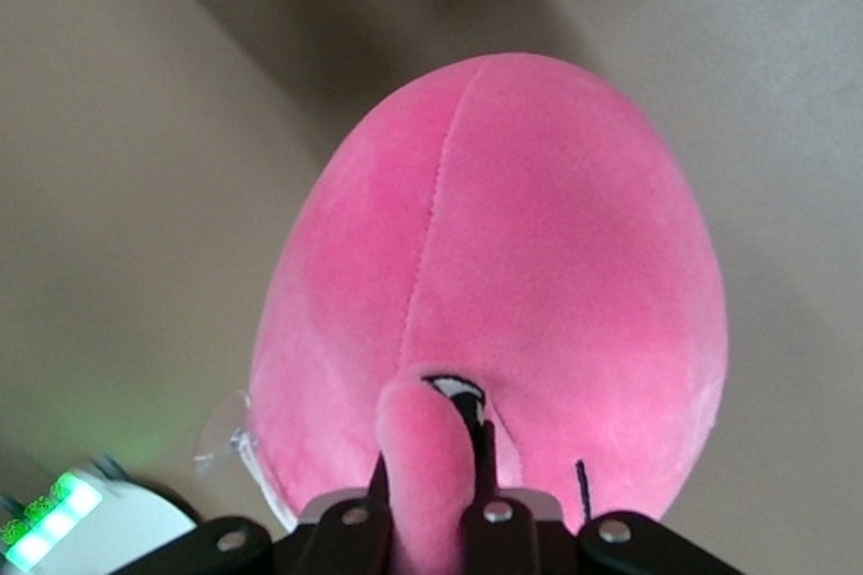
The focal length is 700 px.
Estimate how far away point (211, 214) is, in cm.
50.7
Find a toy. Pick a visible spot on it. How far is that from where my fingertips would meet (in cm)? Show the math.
Where the fingertips would meet: pixel (441, 456), depth ≈ 16.4 cm
Toy: pixel (497, 245), depth ≈ 17.2 cm
Forward = object depth - fingertip depth = 17.2 - 16.4 = 0.8 cm
Right of the fingertips ≈ 1.3 cm
Down from the fingertips ≈ -5.0 cm
Straight-line distance = √(forward² + right² + down²) = √(0.8² + 1.3² + (-5.0)²) = 5.2 cm
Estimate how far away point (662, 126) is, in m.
0.408
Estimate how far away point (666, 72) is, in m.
0.398
